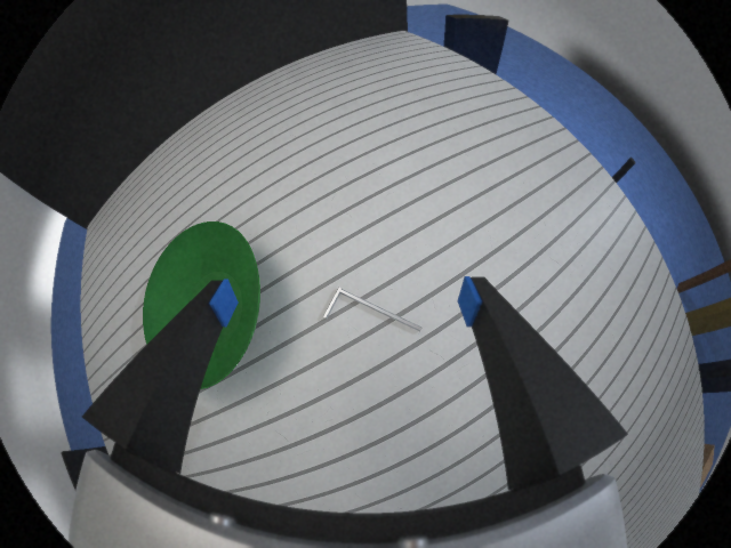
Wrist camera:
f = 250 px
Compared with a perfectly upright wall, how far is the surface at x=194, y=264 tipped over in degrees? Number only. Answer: 55
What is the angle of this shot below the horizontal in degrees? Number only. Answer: 72
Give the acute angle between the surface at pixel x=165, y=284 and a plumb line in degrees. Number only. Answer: 47
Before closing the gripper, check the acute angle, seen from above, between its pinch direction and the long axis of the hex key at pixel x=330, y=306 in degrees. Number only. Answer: 28
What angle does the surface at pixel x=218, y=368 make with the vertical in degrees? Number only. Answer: 49
